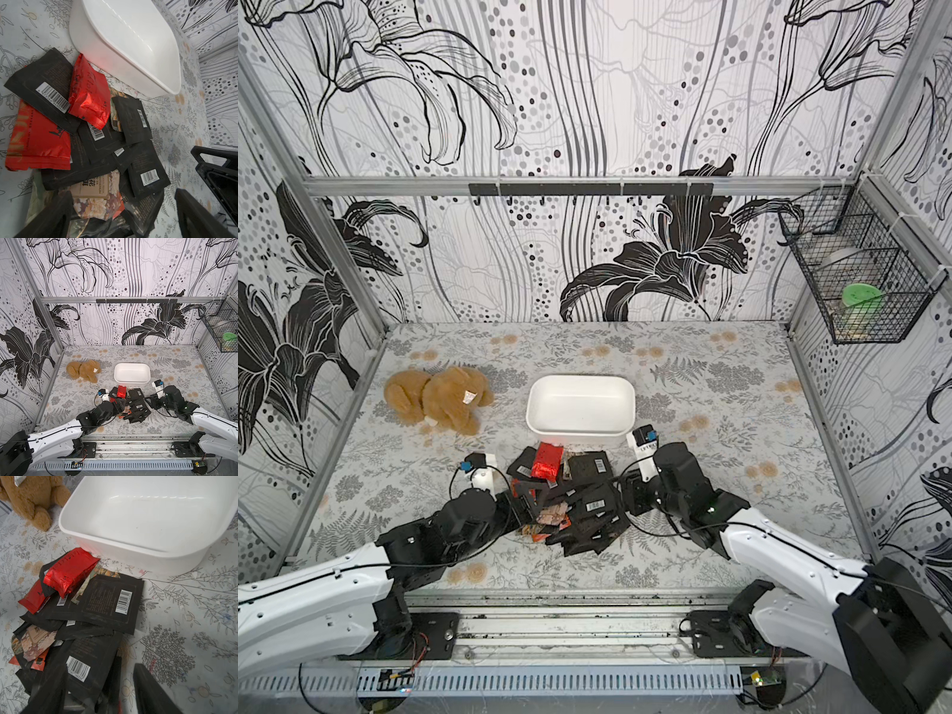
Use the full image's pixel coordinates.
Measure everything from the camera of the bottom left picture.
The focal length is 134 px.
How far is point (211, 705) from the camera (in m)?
0.13
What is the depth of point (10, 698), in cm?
22.6
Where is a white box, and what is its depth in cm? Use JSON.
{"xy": [149, 517], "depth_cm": 23.9}
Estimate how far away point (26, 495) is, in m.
0.30
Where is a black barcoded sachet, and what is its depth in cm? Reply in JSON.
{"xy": [89, 661], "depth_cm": 15.9}
